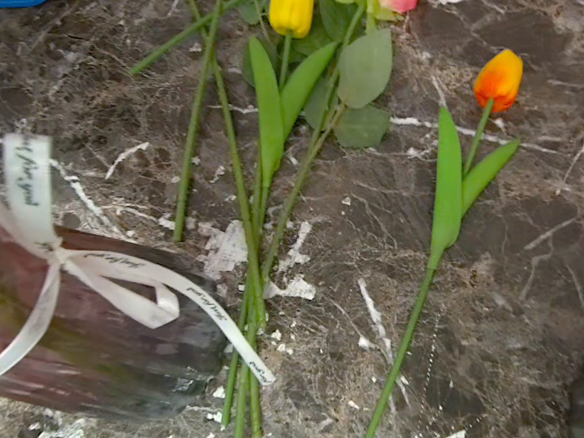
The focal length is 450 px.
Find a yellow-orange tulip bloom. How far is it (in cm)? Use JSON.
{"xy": [498, 79], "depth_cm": 33.4}
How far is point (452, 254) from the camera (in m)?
0.33
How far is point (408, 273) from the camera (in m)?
0.33
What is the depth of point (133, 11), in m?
0.41
